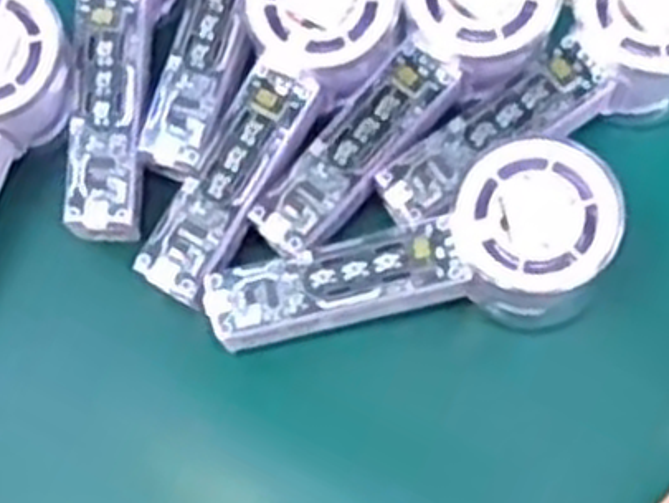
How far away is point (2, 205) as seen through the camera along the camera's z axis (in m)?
0.48

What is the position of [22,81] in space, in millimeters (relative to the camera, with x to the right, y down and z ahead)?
(-116, -63, 454)

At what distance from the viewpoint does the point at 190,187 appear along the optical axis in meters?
0.46

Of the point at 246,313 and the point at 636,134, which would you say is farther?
the point at 636,134

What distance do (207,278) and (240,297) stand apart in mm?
14

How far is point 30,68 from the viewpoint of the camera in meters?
0.46

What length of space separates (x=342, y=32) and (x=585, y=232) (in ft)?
0.38

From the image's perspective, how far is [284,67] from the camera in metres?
0.46

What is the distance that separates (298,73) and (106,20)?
0.08m

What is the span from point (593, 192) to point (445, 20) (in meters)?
0.09

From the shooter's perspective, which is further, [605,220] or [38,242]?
[38,242]

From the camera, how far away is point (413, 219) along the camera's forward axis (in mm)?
454

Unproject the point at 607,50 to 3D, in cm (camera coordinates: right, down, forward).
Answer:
(10.1, -7.5, 45.9)

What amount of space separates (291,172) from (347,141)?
0.079 ft

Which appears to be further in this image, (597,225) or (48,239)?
(48,239)

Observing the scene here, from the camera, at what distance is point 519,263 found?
425 mm

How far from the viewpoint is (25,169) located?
48.8 cm

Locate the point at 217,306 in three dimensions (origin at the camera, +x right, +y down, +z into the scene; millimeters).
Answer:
(-42, 20, 443)

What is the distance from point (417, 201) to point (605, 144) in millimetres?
96

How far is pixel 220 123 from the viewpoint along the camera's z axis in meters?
0.47

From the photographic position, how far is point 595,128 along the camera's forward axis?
50.4cm
